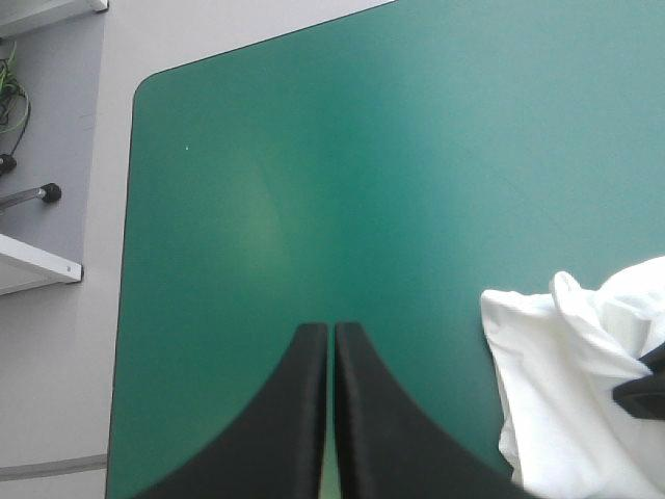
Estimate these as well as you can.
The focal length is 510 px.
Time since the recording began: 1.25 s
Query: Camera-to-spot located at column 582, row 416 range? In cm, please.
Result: 37.9
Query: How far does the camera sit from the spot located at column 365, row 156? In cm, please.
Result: 51.4
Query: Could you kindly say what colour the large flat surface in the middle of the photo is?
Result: The large flat surface is green.
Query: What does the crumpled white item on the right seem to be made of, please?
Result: It seems to be made of fabric.
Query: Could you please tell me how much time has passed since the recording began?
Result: 1.25 s
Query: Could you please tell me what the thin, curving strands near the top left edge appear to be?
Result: They appear to be cables or wires.
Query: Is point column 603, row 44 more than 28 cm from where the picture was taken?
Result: Yes.
